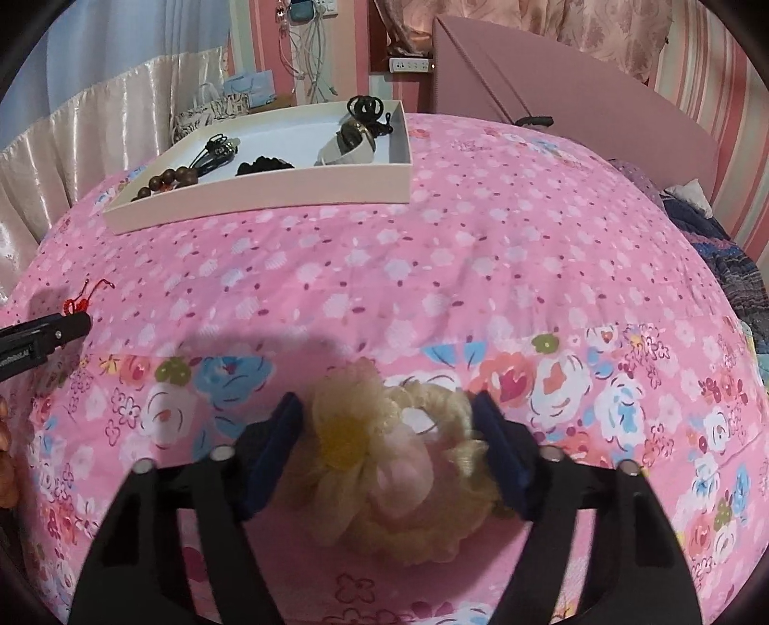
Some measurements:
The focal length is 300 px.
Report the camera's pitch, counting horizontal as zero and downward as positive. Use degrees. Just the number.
51

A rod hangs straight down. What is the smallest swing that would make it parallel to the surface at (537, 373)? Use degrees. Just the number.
90

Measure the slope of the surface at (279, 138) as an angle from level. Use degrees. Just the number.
3

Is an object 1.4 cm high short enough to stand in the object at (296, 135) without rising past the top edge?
Yes

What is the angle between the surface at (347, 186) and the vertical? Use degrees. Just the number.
1

